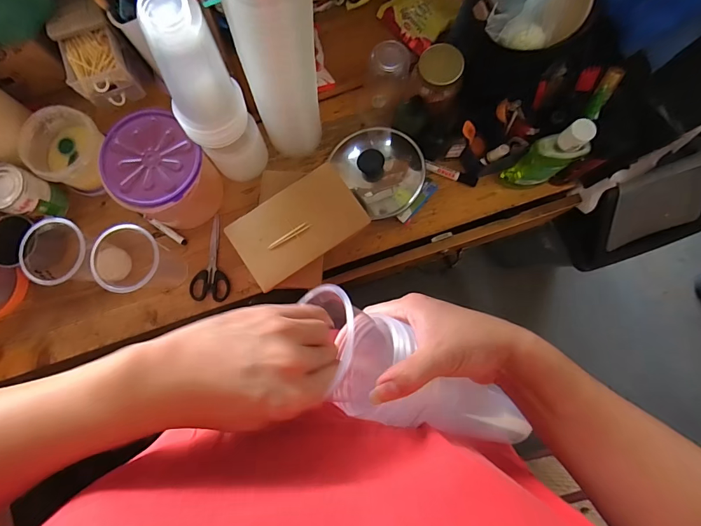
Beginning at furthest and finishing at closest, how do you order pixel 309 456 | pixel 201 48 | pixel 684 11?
pixel 684 11
pixel 201 48
pixel 309 456

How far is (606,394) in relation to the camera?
30.2 centimetres

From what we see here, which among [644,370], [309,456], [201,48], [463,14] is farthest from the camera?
[644,370]

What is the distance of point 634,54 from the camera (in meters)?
0.505

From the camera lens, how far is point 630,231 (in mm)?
931

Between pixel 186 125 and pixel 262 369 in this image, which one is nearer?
pixel 262 369

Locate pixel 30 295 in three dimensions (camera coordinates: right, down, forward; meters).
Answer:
(-0.556, 0.056, 0.613)

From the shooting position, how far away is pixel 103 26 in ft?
1.764

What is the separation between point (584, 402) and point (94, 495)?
0.335 metres

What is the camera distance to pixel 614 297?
1.631 m

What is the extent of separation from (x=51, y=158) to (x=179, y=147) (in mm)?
291

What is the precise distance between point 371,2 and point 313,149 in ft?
0.953

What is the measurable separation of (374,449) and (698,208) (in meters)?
1.053

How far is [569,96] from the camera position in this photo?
0.557 meters

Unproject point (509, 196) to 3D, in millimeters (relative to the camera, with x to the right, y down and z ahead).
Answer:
(268, -115, 665)

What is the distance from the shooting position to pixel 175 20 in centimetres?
34.3

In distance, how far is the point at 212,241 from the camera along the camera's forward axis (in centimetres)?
63.8

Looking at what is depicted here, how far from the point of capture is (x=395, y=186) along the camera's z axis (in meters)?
0.699

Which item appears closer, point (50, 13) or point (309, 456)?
point (309, 456)

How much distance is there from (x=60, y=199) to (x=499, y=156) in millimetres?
742

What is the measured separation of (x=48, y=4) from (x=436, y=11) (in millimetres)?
602

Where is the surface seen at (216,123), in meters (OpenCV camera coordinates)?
(-0.178, -0.185, 0.483)

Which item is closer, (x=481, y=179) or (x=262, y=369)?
(x=262, y=369)
